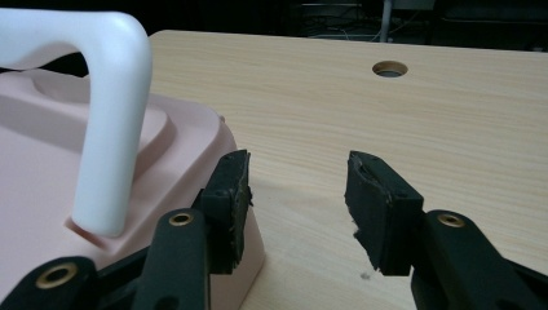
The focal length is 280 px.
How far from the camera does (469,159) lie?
27.9cm

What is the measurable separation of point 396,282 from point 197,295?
207mm

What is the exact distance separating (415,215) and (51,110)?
0.555 ft

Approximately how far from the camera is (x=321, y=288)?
0.704 ft

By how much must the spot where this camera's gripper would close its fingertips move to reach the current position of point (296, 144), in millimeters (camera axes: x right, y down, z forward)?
(18, -19, 218)

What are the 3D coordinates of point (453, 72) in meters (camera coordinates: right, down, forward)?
(0.249, -0.113, 0.387)

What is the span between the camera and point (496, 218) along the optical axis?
233 mm

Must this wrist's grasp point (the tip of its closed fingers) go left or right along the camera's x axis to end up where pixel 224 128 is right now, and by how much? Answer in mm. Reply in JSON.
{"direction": "left", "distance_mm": 34}

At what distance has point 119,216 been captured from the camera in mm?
97

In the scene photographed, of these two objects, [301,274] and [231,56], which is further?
[231,56]

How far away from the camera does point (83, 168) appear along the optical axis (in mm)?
93

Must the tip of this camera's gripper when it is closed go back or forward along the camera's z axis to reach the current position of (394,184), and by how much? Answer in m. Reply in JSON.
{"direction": "back", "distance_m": 0.035}

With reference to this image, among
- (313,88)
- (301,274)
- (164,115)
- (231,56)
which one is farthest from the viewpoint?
(231,56)

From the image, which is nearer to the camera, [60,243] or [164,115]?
[60,243]

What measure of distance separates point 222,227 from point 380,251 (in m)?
0.043

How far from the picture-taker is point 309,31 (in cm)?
205.0

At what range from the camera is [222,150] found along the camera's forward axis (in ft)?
0.448

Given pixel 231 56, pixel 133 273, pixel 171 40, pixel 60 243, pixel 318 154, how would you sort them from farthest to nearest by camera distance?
pixel 171 40 → pixel 231 56 → pixel 318 154 → pixel 60 243 → pixel 133 273

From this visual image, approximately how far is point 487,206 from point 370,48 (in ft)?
1.045

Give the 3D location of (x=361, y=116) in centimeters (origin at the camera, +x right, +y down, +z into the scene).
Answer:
(10.9, -4.7, 34.9)

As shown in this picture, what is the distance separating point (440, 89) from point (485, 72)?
73mm

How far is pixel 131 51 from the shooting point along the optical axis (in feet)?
0.299

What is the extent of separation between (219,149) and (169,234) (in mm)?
74

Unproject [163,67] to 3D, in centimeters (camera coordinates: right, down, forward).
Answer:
(-20.6, -16.2, 52.4)

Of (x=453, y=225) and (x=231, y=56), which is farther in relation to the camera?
(x=231, y=56)

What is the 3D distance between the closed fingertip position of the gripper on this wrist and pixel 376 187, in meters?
0.040

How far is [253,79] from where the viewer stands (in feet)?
1.469
